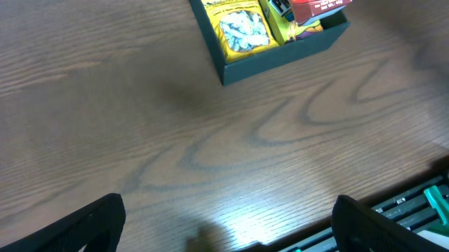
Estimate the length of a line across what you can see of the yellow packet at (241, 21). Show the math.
Physical size ≈ 8.8 cm
Edge pixels: (215, 32), (262, 13)
Size in pixels = sqrt((262 - 215)^2 + (32 - 13)^2) = 51 px
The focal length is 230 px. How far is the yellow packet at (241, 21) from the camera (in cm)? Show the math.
Depth = focal length * physical size / size in pixels = 230 * 8.8 / 51 = 39.7 cm
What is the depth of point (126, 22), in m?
0.407
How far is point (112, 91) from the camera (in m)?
0.383
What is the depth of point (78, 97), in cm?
37.9
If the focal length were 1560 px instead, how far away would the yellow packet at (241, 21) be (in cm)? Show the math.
Depth = focal length * physical size / size in pixels = 1560 * 8.8 / 51 = 269.2 cm
